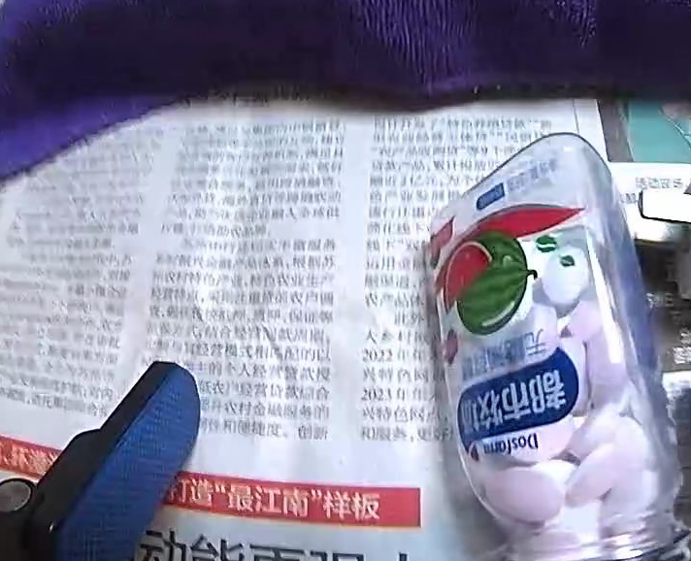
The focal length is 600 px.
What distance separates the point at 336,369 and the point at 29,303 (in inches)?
3.15

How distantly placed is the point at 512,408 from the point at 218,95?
0.360 ft

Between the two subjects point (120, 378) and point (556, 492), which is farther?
point (120, 378)

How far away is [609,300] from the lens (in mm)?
80

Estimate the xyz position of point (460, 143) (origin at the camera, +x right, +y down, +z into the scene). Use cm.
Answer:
(2.7, -3.2, 13.5)

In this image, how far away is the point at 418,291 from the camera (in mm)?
124

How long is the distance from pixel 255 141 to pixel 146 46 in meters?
0.037

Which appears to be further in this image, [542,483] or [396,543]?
[396,543]

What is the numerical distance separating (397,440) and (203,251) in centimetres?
6.0

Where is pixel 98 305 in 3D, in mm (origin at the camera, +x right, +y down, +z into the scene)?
(-58, 7, 133)

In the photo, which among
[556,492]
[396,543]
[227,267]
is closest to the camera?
[556,492]

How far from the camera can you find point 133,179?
144 mm

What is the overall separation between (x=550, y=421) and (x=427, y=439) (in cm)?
3.6

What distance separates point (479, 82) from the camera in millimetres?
131

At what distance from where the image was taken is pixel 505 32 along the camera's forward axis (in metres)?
0.120

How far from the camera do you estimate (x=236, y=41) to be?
0.132 meters

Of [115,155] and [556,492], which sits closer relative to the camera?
[556,492]

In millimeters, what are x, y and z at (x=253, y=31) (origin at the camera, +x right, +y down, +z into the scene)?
(-23, -56, 129)

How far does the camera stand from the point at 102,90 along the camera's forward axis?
0.145 metres

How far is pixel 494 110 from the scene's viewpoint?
0.137 meters

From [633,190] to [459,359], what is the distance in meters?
0.062

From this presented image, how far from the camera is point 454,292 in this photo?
4.10 inches

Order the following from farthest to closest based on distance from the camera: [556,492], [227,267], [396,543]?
[227,267] > [396,543] > [556,492]
